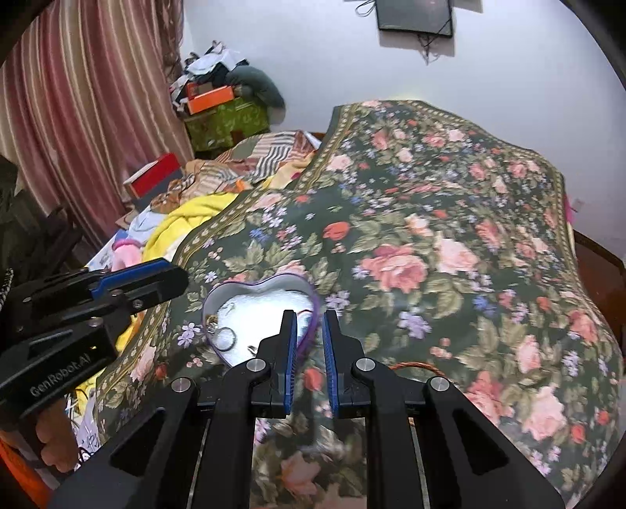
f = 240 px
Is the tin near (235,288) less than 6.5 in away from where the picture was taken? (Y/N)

N

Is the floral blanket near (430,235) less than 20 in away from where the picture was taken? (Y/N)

Y

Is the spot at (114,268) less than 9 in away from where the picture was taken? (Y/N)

N

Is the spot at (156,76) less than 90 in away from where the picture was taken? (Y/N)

Y

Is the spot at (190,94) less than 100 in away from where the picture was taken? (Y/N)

Y

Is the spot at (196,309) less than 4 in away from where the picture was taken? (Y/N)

N

